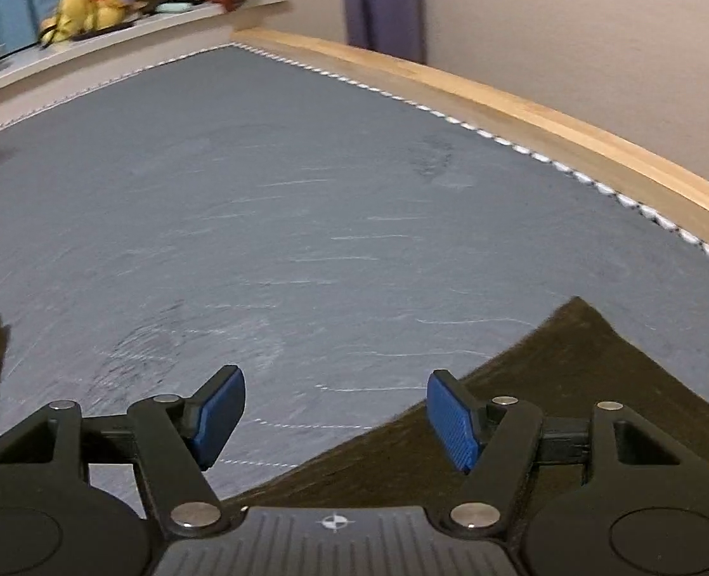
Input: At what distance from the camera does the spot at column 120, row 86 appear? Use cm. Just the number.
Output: 102.7
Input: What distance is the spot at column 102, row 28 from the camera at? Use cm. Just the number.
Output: 107.6
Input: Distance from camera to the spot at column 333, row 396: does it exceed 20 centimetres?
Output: yes
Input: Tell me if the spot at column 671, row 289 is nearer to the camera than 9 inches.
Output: no
